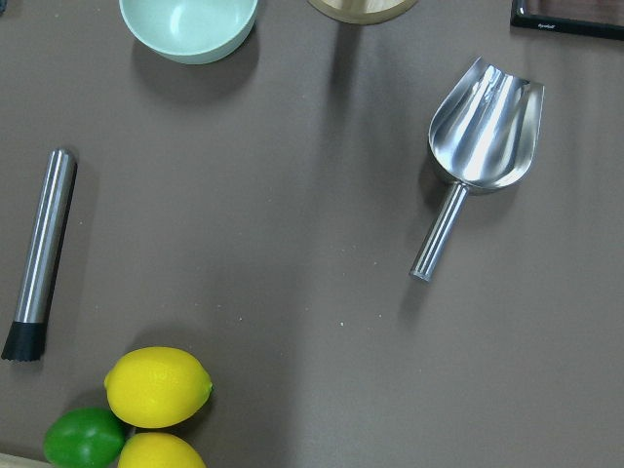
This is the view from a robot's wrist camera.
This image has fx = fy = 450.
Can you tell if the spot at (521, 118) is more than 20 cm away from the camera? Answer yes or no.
yes

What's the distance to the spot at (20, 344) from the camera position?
~41.5 cm

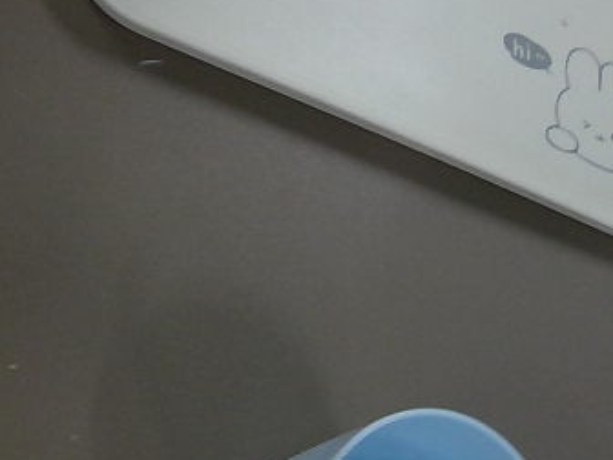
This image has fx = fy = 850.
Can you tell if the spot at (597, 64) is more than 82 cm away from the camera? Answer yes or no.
no

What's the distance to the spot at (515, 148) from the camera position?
~36.9 cm

